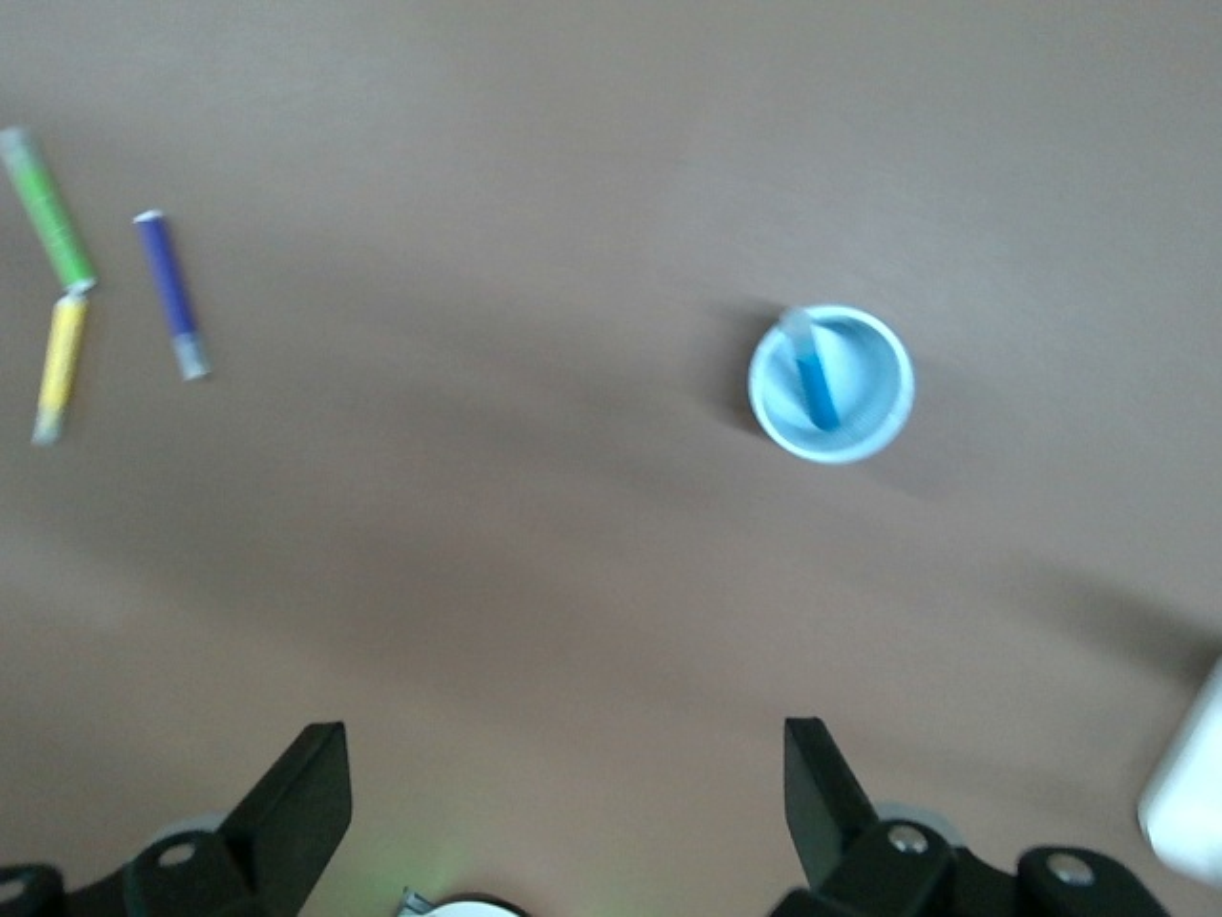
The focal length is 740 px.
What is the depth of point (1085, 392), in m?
0.489
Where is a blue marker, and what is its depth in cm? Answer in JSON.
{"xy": [155, 234], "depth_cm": 57.8}
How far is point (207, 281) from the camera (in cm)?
59.0
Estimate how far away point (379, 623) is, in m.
0.624
